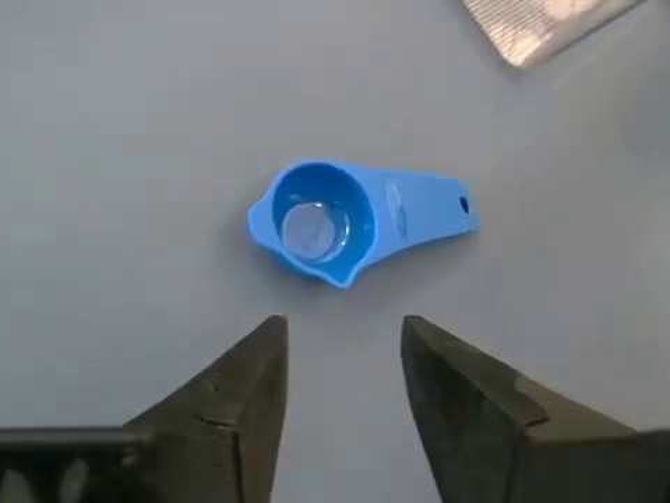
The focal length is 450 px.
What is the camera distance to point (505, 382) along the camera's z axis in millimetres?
72

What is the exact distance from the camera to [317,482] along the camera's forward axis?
186mm

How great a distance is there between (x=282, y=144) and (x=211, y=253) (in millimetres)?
65

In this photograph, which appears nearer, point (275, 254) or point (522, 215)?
point (275, 254)

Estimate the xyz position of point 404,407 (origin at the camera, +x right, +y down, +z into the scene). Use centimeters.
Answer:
(3.2, 7.2, 21.0)

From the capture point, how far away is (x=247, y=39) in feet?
0.732

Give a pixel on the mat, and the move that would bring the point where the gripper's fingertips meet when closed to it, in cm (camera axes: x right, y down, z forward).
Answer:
(342, 366), offset (0.0, 3.1, 9.3)

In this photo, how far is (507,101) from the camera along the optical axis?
0.289m

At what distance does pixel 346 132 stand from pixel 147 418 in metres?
0.197

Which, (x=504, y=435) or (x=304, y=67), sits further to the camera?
(x=304, y=67)

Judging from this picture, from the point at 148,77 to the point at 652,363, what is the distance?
1.064 ft

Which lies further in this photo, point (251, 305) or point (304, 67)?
point (304, 67)

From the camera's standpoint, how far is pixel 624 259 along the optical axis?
0.297 meters

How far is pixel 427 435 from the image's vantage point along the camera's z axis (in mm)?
90

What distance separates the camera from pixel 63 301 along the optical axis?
0.537ft

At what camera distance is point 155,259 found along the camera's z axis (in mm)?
181

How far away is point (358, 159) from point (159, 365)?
5.34 inches

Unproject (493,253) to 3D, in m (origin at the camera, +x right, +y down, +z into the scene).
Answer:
(0.087, 0.001, 0.254)
